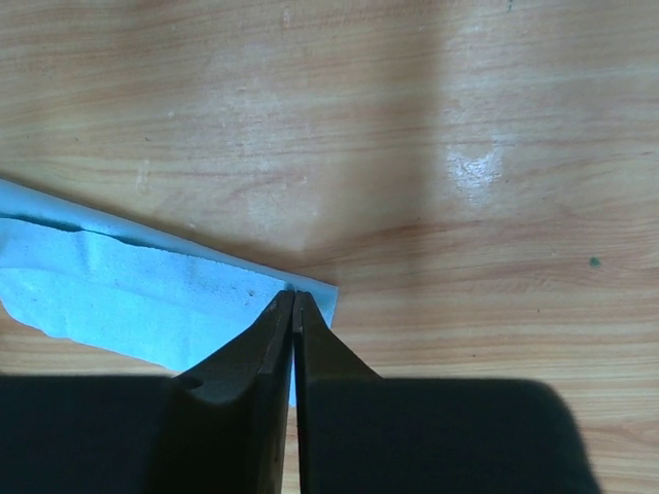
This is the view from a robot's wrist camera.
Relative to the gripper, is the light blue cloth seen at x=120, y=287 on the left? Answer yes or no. Yes
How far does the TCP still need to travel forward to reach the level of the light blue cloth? 1.4 centimetres
